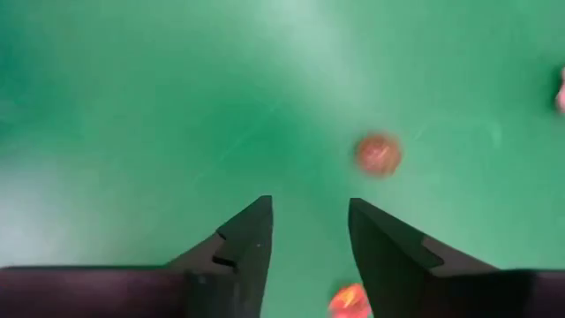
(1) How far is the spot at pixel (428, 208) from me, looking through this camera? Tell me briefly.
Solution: Roughly 18 cm from the viewpoint.
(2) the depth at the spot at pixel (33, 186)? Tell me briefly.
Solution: It's about 16 cm away.
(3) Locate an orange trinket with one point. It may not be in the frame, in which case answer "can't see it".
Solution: (378, 152)
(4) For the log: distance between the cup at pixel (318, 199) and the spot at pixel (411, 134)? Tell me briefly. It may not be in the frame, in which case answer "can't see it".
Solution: can't see it
